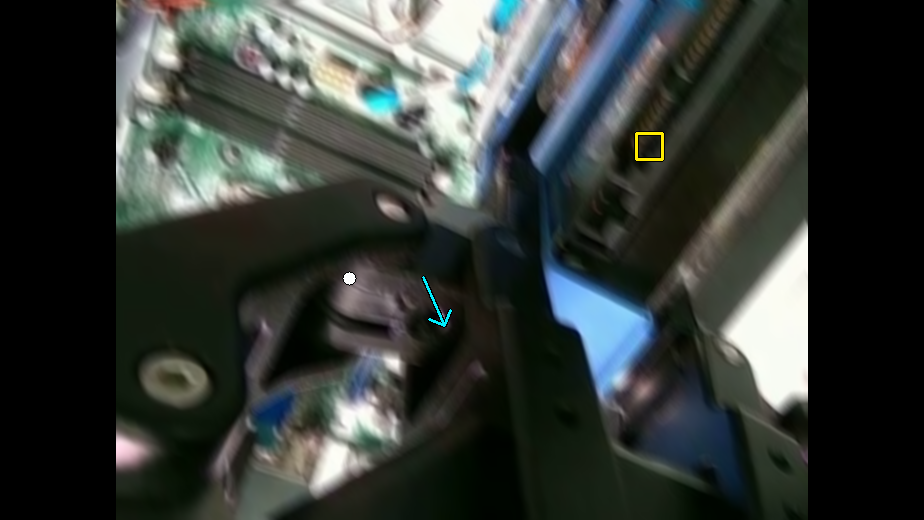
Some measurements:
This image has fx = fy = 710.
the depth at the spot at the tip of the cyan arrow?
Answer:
116 mm
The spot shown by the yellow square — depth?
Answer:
134 mm
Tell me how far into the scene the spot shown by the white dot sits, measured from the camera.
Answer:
107 mm
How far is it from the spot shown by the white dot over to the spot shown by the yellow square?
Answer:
64 mm
